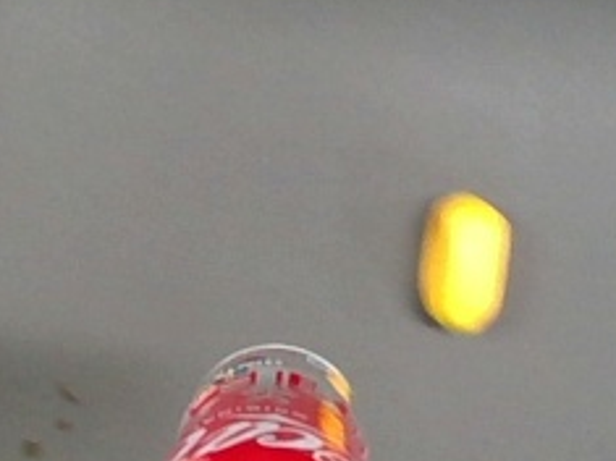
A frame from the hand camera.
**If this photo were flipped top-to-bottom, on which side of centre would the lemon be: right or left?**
right

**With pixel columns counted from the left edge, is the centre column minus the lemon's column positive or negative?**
negative

